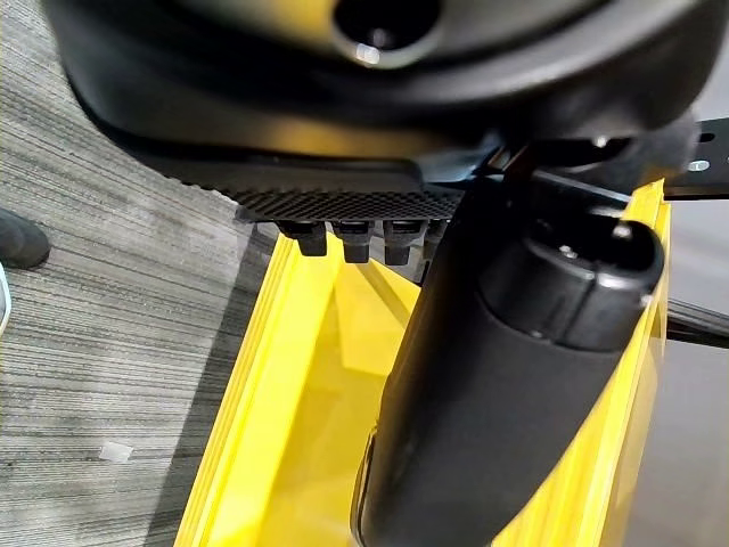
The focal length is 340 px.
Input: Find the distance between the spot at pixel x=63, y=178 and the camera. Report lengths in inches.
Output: Maybe 16.7 inches.
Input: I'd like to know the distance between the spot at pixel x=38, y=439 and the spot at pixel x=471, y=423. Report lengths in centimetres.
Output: About 60.1 centimetres, straight-line.
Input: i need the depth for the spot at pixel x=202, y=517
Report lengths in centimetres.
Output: Maybe 42.9 centimetres.
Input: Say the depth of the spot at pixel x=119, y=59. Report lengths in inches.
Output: Around 1.5 inches.
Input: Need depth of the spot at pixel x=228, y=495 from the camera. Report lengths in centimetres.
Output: About 44.5 centimetres.
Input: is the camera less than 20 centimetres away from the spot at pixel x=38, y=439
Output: No.
